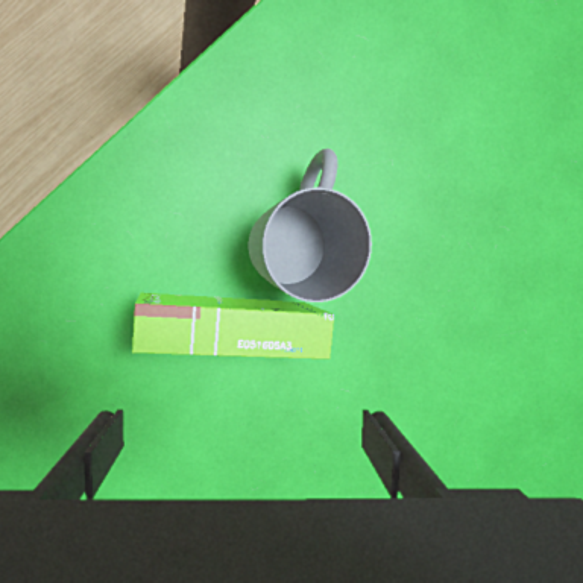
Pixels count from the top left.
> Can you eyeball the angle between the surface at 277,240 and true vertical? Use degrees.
90
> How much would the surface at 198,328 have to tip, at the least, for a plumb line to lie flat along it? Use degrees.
90
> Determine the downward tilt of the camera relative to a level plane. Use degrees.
73
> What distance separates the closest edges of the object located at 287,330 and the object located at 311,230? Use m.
0.009
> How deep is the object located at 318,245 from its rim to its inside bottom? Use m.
0.070
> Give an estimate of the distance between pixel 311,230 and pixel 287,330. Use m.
0.097
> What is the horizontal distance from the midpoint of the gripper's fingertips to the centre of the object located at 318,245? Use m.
0.089
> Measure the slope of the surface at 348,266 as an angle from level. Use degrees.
87
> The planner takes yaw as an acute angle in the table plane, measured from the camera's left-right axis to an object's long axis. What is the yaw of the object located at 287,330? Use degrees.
5
